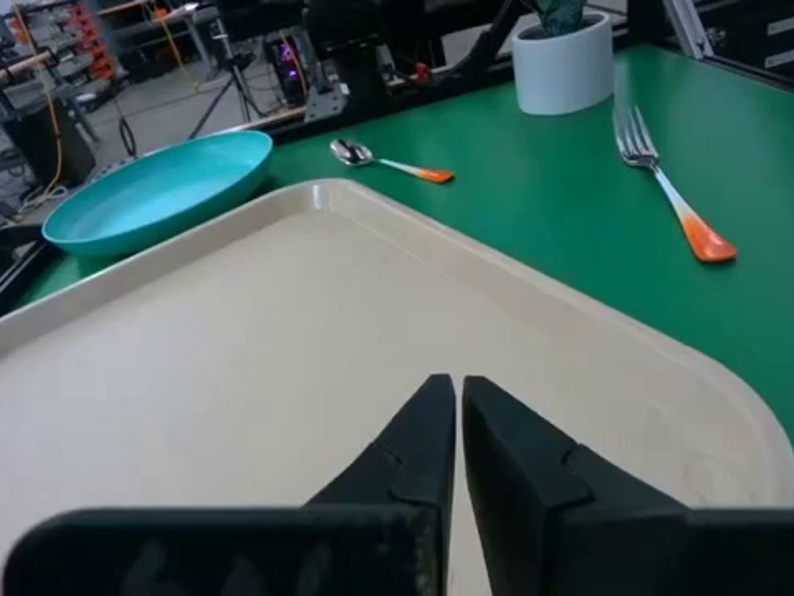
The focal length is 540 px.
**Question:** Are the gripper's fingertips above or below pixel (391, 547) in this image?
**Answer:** Above

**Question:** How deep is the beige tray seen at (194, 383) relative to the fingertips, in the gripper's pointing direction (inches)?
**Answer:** 6.1 in

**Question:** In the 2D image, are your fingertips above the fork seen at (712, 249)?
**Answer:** No

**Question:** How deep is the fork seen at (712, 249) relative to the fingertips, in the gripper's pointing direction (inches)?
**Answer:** 7.0 in

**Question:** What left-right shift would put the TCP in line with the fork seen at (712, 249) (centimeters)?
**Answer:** Right: 14.9 cm

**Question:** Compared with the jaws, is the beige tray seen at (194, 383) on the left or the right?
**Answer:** Left

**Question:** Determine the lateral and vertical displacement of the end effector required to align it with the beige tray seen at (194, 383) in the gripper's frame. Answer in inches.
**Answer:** Left: 4.9 in, then down: 3.2 in

